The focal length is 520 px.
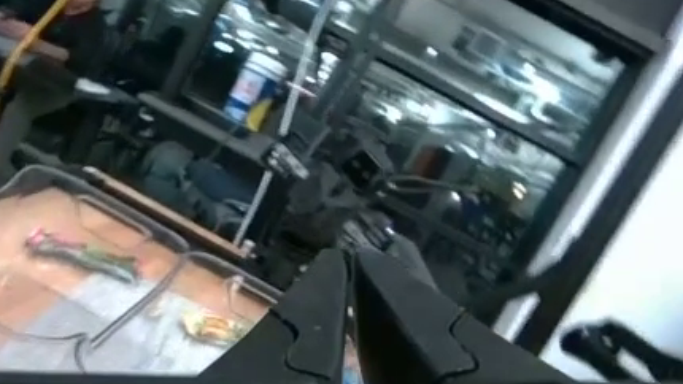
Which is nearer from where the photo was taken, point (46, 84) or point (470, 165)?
point (46, 84)

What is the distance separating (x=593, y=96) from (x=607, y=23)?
0.46m

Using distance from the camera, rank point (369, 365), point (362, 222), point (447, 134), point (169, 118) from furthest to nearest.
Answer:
point (447, 134), point (169, 118), point (362, 222), point (369, 365)

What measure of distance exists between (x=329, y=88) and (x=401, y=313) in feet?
8.63

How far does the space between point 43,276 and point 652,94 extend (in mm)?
2878

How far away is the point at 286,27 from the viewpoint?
2.54m

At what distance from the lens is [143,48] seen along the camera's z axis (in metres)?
2.47

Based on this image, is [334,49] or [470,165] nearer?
[334,49]

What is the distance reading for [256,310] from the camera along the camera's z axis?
0.67 metres

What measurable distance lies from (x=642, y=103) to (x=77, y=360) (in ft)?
9.54

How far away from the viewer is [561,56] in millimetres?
2852

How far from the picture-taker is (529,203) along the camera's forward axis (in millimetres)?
3109

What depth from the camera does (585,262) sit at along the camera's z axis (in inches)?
29.39

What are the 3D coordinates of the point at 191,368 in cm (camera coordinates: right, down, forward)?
(-14.0, 16.4, 46.6)

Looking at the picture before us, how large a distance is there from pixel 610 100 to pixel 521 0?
74.3 centimetres

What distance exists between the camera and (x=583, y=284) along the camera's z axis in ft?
2.47

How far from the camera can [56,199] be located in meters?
0.66

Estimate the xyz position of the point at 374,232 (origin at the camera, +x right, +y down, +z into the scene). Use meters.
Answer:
(0.036, 0.048, 0.623)

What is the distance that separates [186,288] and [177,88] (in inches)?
23.88

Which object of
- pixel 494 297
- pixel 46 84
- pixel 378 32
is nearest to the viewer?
pixel 494 297

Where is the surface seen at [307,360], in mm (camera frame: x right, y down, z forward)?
(-4, 20, 61)

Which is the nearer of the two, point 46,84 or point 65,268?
point 65,268

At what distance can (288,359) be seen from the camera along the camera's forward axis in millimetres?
61
